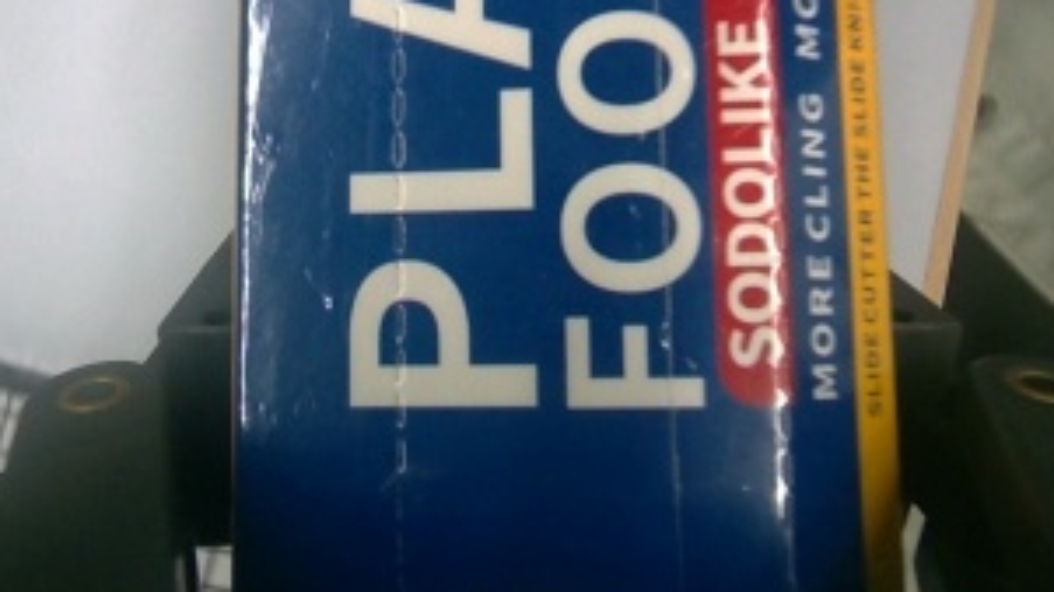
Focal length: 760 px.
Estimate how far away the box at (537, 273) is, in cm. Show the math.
Physical size ≈ 6.4 cm
Edges: (236, 273), (887, 273)
Size in the image = 887 - 236 = 651 px
Depth = focal length × physical size / size in the image = 760 × 6.4 / 651 = 7.5 cm
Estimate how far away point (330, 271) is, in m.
0.08
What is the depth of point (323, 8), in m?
0.08
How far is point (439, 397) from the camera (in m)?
0.07
